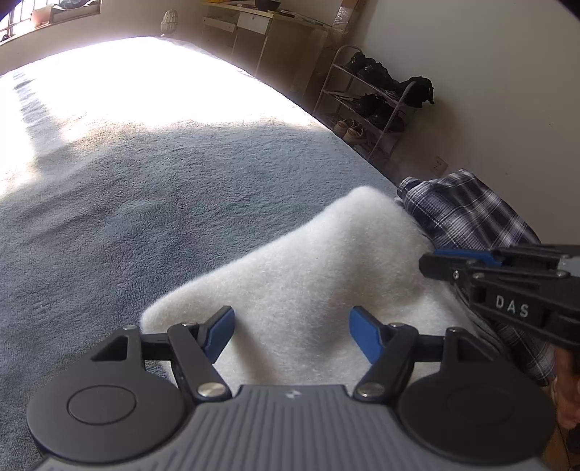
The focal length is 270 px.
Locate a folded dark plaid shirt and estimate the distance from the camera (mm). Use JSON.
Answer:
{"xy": [464, 214], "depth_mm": 222}

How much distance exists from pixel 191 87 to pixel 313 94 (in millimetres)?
1129

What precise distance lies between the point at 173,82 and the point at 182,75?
59mm

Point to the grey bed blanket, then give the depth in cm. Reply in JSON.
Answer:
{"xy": [145, 188], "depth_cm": 25.5}

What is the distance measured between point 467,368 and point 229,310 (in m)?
0.11

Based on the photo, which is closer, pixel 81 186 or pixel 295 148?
pixel 81 186

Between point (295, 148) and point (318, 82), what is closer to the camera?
point (295, 148)

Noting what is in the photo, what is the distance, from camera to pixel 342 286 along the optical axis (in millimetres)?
166

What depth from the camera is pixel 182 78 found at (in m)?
0.49

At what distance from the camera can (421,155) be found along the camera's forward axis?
120.6 cm

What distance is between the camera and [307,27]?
111.1cm

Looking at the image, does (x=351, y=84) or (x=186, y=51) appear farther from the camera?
(x=351, y=84)

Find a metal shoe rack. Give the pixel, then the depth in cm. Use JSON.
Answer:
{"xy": [377, 101], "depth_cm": 108.7}

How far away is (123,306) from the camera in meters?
0.17

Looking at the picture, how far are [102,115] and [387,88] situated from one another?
3.827 feet

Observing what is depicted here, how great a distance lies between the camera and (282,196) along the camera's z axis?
31.1cm

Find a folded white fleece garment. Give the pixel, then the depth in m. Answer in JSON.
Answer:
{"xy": [308, 261], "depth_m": 0.174}

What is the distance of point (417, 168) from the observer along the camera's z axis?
125.6cm

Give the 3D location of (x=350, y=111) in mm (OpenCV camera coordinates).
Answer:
(301, -705, 1256)

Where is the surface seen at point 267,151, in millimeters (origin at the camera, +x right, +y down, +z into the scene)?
(-36, -138, 370)

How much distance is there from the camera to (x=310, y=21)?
1.09 metres
